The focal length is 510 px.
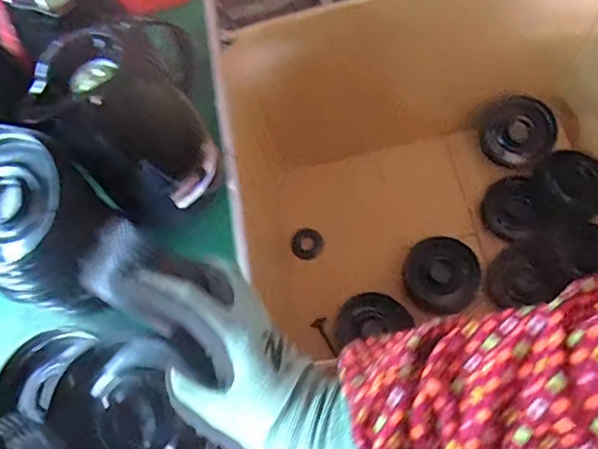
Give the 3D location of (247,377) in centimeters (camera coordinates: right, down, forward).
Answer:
(-3.2, 9.5, 31.7)

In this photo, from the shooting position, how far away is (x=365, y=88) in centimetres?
92.7

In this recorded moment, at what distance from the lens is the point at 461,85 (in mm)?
916

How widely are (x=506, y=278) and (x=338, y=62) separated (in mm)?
465

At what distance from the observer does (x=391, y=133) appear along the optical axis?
100.8cm

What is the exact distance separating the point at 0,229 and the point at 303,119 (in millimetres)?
574

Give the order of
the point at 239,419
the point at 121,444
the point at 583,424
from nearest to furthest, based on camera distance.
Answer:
the point at 583,424, the point at 239,419, the point at 121,444

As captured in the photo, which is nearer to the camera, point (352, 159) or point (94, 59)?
point (94, 59)

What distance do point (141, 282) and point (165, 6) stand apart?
1.766 feet

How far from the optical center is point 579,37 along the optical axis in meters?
0.83

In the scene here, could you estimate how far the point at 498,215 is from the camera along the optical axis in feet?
3.02

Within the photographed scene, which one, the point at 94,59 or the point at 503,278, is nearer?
the point at 94,59

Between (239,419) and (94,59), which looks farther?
(94,59)

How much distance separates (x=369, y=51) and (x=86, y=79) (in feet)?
1.79

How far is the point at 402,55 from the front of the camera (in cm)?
87.3

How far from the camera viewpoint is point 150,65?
0.47 m

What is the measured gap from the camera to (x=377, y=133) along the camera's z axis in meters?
1.01

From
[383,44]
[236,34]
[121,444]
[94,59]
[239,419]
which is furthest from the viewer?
[383,44]

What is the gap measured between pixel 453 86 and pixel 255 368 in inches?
29.86

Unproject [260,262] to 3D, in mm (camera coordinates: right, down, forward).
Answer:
(-70, 69, 930)

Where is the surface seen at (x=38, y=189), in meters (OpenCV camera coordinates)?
(-0.226, -0.031, 0.443)

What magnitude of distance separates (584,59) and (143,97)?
2.457ft

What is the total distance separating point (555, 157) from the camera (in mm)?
906
